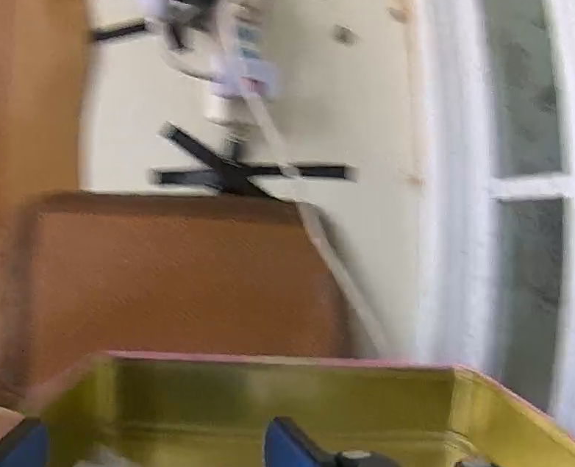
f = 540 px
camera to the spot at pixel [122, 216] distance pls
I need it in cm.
As far as I can tell, the spot at pixel [122, 216] is 55.2 centimetres from the camera.

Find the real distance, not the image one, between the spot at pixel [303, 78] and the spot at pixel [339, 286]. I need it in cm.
A straight line from the spot at pixel [303, 78] to the spot at pixel [339, 286] would be 25.2 centimetres long.

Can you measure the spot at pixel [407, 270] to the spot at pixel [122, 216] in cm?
As the crow flies, the spot at pixel [407, 270] to the spot at pixel [122, 216] is 35.9 centimetres.

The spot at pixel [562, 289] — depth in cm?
The range from the camera to the spot at pixel [562, 289] is 50.7 centimetres.

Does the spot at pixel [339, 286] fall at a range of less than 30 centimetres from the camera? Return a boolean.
False

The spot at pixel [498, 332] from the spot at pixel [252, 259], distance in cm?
The straight-line distance between the spot at pixel [498, 332] and the spot at pixel [252, 259] is 30.9 centimetres.

